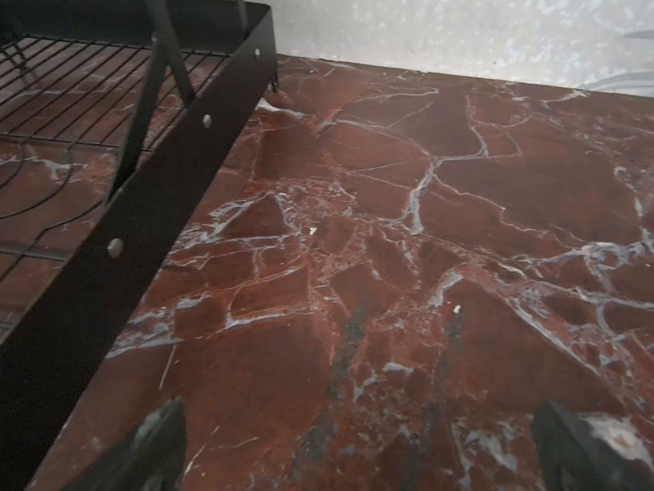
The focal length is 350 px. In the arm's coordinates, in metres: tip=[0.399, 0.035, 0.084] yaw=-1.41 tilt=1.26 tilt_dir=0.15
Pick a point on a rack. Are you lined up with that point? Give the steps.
Rack: pixel (64, 105)
Going straight down, the gripper lands at: (352, 479)
Error right in the picture ≈ -0.273 m
Error up in the picture ≈ 0.264 m
Picture right, in the arm's axes = (cos(yaw), sin(yaw)) = (cos(-1.41), sin(-1.41)) = (0.160, -0.987)
Picture up, in the arm's axes = (-sin(yaw), cos(yaw)) = (0.987, 0.160)
Move = error right × picture right + error up × picture up = -0.273 × (0.160, -0.987) + 0.264 × (0.987, 0.160) = (0.217, 0.312) m
Target = tip + move = (0.399, 0.035) + (0.217, 0.312) = (0.616, 0.347) m
Distance to move = √(0.217² + 0.312²) = 0.380 m
Lined up (within 0.02 m)? 0.380 ≥ 0.02, so no
